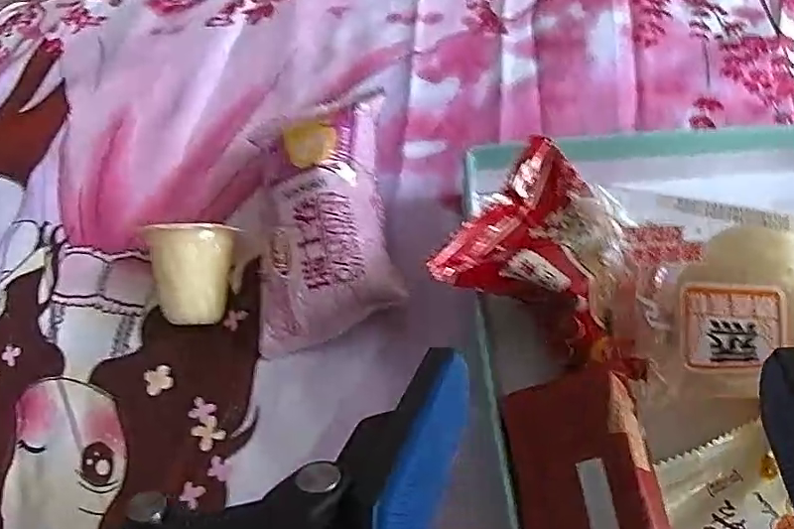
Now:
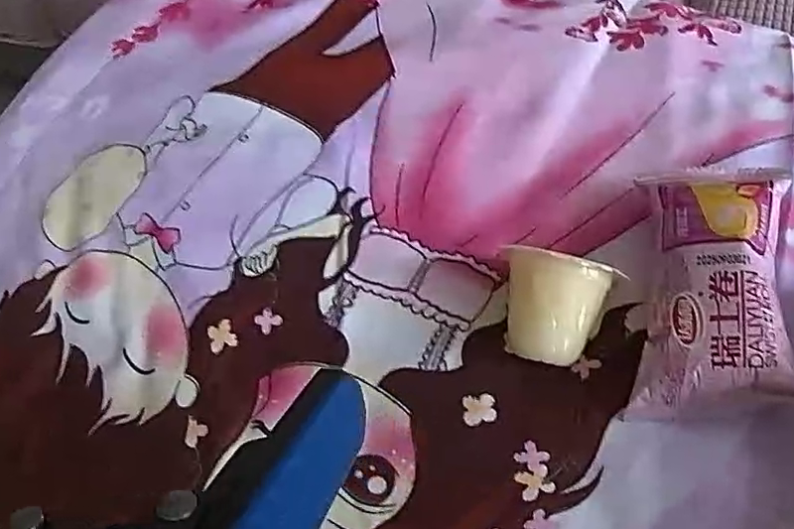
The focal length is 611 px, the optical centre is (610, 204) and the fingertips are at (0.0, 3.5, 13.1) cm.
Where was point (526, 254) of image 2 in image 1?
[154, 233]
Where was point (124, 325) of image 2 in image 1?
out of view
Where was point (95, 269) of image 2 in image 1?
out of view
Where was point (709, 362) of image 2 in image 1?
[305, 287]
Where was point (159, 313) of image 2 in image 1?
out of view
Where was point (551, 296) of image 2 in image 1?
[177, 264]
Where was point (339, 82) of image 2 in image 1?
[33, 133]
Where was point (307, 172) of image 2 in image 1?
[16, 219]
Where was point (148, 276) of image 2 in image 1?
out of view
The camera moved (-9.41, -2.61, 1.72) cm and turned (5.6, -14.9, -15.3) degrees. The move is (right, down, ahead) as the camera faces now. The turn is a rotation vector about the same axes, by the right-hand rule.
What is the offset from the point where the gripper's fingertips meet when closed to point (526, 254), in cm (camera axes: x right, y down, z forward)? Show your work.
Match in image 1: (154, 233)
Lens distortion: too large to triangulate
Depth by eye ≈ 20.5 cm
Right of the camera = (x - centre x) × depth / focal length = (526 - 610) × 20.5 / 611 = -2.8 cm
Down from the camera = (y - centre y) × depth / focal length = (254 - 204) × 20.5 / 611 = 1.7 cm
Offset = (right, down, depth) - fingertips = (-2.8, 1.7, 20.5) - (0.0, 3.5, 13.1) = (-2.8, -1.8, 7.4) cm
Would closing now pinch that exact spot? no
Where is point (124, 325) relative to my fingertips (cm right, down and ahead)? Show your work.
Match in image 1: out of view, so can't triangulate
Depth by eye ≈ 19.0 cm
Right of the camera ≈ -20.1 cm
Down from the camera ≈ 5.0 cm
Offset = (right, down, depth) - fingertips = (-20.1, 5.0, 19.0) - (0.0, 3.5, 13.1) = (-20.1, 1.5, 5.9) cm
Would closing now pinch that exact spot? no
